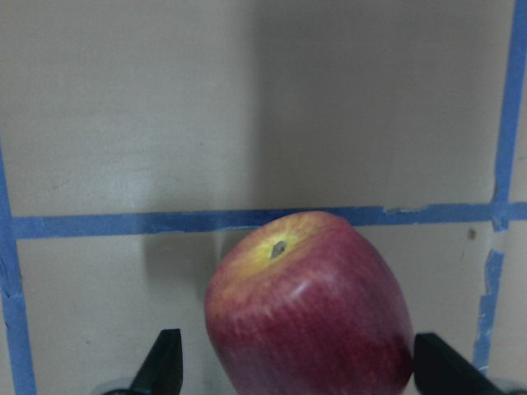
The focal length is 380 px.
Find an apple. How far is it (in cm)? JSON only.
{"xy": [308, 318], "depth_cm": 12.7}
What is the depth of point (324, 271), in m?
0.132
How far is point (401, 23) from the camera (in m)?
0.170
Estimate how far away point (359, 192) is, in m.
0.185
